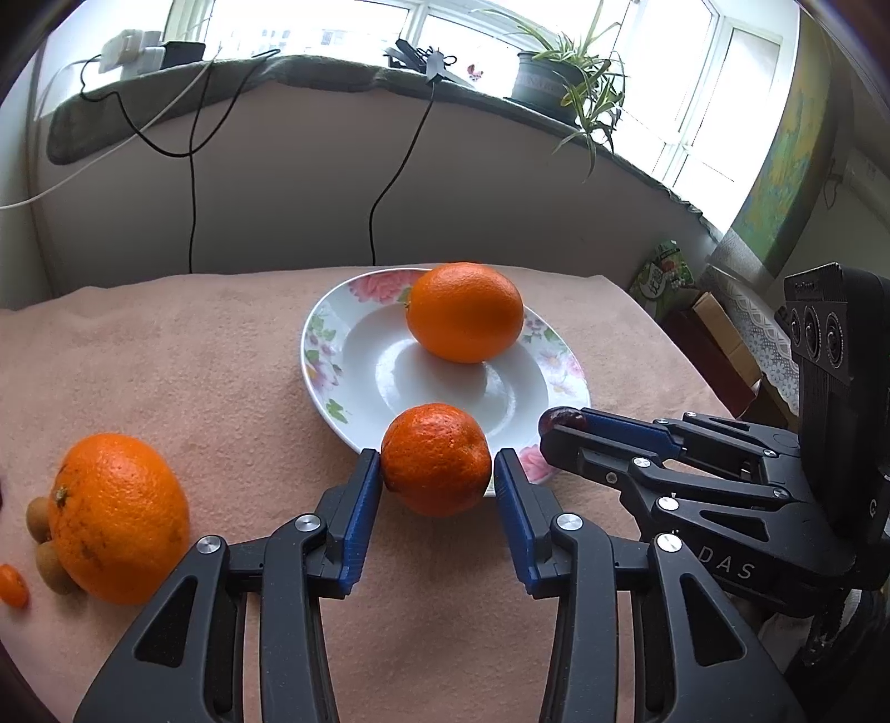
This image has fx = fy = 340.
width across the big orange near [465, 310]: 73 mm
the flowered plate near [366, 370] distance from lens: 199 mm
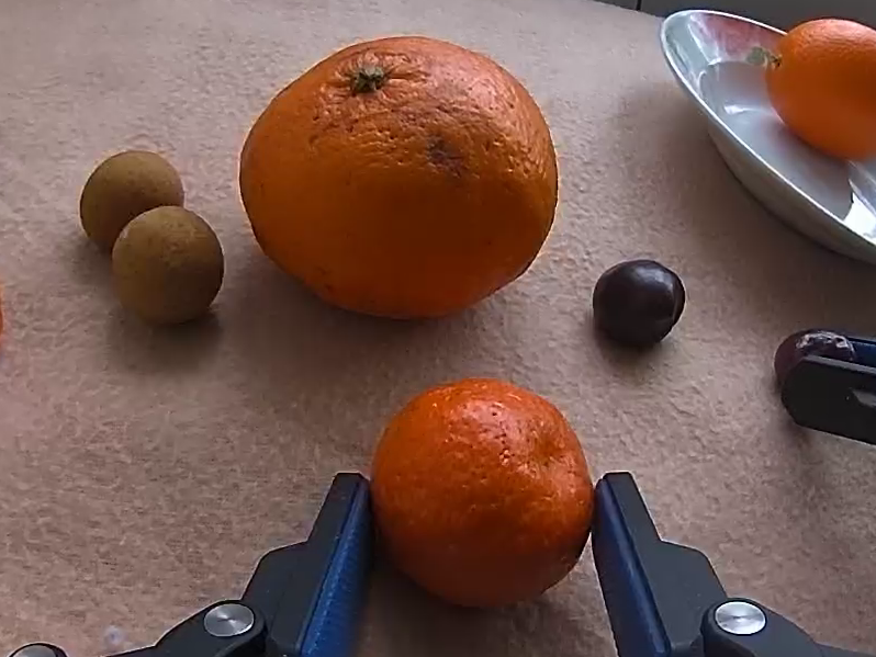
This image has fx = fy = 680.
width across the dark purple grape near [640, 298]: 22 mm
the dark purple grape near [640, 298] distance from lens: 166 mm
